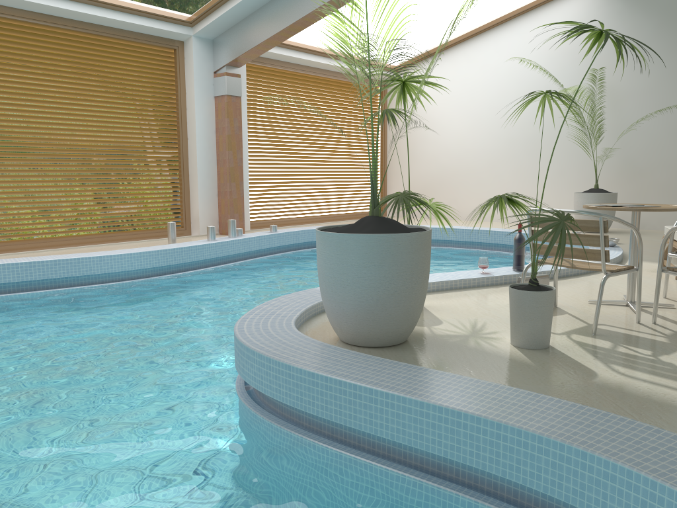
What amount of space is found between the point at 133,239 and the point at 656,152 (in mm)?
8523

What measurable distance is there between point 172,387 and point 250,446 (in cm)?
93

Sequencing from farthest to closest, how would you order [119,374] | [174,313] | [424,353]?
[174,313], [119,374], [424,353]

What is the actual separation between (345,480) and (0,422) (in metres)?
1.80

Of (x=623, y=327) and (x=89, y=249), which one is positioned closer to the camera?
(x=623, y=327)

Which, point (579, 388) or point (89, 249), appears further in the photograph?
point (89, 249)

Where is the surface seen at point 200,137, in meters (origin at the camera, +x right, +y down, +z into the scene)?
(-2.15, -1.82, 9.15)

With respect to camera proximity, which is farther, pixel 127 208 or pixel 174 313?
pixel 127 208

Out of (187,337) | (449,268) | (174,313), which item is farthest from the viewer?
(449,268)

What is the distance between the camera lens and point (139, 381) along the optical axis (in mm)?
3466

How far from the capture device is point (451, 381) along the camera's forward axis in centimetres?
248

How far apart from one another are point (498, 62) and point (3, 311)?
9.60 meters

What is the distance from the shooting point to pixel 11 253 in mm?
7192

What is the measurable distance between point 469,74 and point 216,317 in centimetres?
871

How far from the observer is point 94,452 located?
2.59 metres

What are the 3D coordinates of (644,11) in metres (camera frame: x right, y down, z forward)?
(5.04, -3.98, 9.64)

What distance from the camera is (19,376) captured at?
141 inches

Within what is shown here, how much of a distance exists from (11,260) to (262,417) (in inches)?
178

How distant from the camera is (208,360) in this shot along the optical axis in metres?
3.87

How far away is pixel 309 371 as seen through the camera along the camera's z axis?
264 cm

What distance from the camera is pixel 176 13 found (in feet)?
28.4

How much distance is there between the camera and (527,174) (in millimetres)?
11219

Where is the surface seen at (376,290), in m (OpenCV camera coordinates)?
(0.20, 0.19, 3.07)
